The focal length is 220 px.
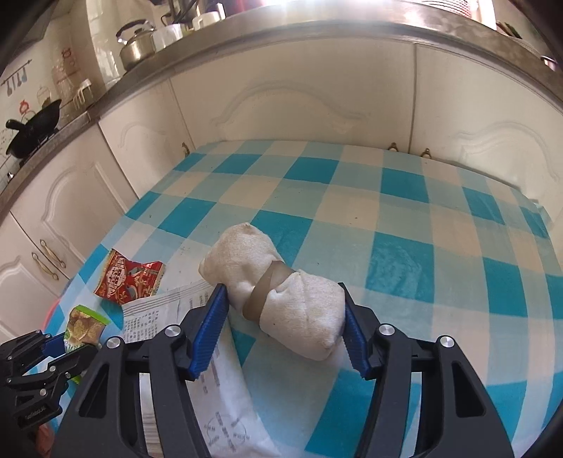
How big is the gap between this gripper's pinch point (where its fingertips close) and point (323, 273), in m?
0.038

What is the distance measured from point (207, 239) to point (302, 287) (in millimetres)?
126

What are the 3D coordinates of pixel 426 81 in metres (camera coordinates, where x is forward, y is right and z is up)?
(0.175, 0.179, 0.190)

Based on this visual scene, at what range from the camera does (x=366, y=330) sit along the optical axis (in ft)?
0.255

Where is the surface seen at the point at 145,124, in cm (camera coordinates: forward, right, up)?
(39.4, -32.8, 25.9)

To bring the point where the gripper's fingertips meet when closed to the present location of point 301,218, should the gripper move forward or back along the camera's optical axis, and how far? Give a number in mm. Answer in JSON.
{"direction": "forward", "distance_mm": 68}

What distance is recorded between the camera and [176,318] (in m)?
0.132

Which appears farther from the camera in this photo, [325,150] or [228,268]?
[325,150]

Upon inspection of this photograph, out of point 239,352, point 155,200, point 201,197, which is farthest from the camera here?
point 155,200

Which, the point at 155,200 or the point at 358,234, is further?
the point at 155,200

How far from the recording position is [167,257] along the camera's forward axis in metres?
0.189

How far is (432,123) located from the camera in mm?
213

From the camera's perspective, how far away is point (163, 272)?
0.573 feet

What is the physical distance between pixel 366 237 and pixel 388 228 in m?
0.024

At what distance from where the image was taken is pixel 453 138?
0.211 metres

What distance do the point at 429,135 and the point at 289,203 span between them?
224 mm

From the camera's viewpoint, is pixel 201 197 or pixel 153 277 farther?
pixel 201 197

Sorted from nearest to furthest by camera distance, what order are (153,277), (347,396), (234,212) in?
(347,396) → (153,277) → (234,212)

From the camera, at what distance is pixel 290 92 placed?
263mm

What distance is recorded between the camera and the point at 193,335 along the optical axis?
74 mm

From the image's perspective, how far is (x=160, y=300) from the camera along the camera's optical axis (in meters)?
0.149

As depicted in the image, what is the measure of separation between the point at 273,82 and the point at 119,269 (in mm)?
304

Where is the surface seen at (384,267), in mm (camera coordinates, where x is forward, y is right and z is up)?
(148, 75, -26)

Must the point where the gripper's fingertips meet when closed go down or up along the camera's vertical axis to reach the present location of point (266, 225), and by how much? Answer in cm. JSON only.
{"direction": "up", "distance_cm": 4.3}

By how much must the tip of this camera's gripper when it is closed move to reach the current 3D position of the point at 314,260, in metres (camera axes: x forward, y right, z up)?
(0.034, 0.022, 0.016)

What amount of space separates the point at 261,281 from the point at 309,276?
25 mm

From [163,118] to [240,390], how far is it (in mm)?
489
